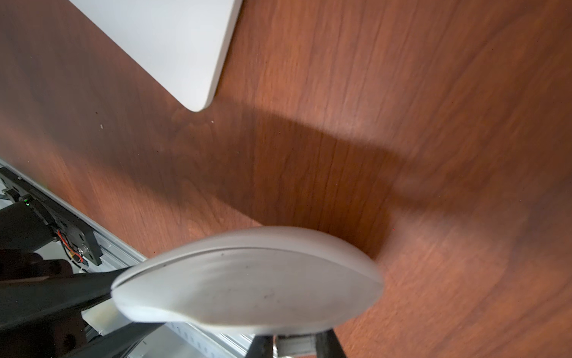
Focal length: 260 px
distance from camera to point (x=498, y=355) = 113 mm
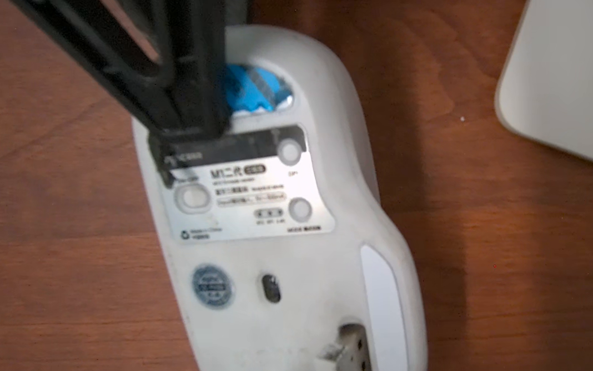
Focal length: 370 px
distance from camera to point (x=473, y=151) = 113 mm
